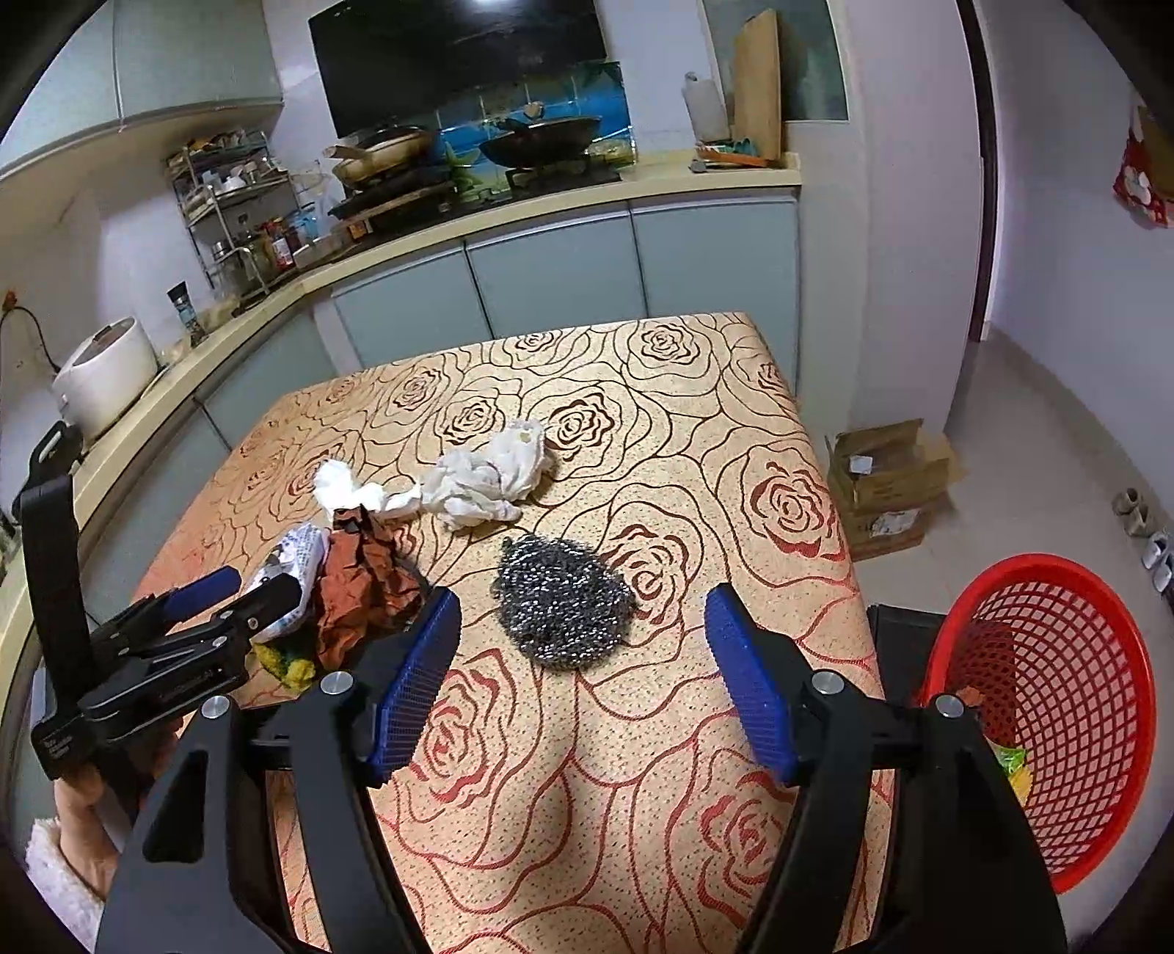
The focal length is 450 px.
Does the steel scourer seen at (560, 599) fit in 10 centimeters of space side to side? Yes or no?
yes
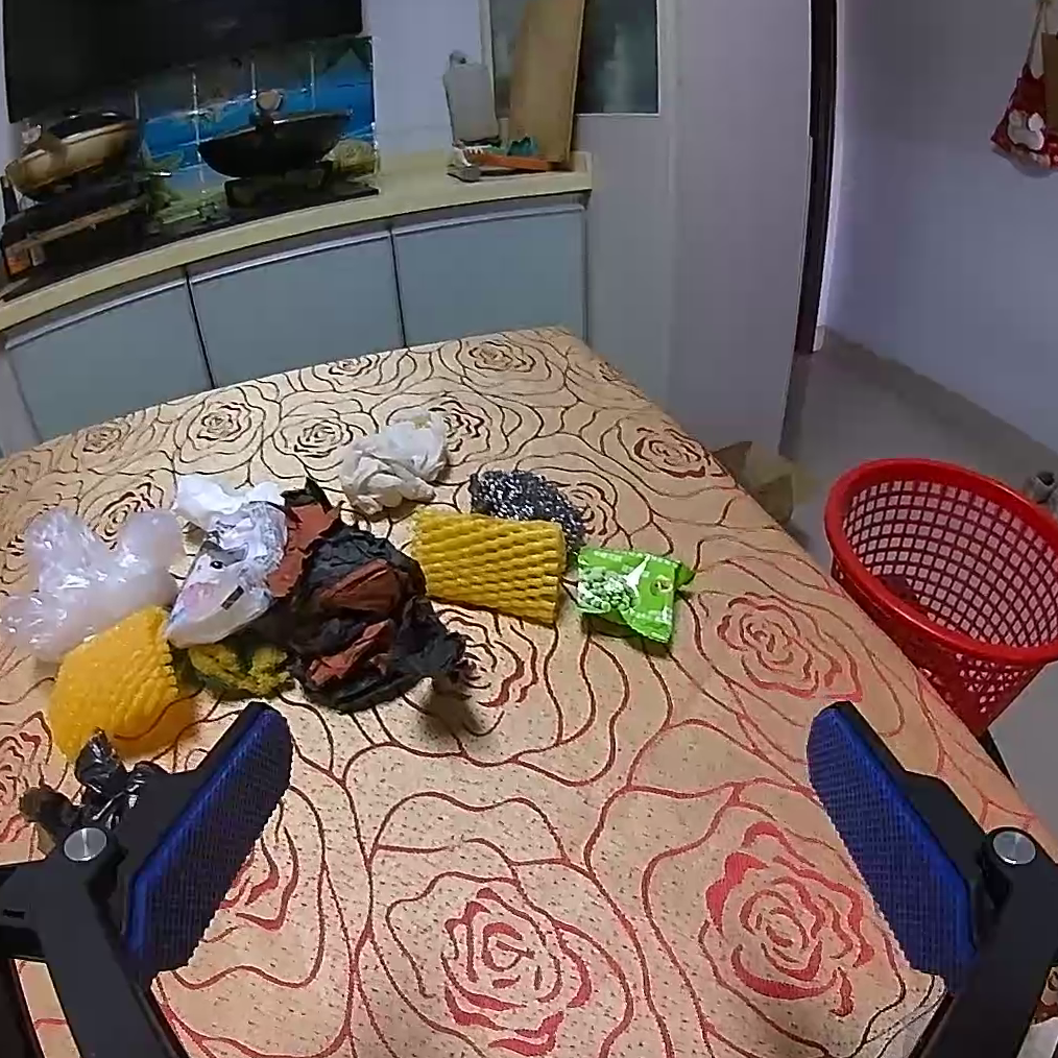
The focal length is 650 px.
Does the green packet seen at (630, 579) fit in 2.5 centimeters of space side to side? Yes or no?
no
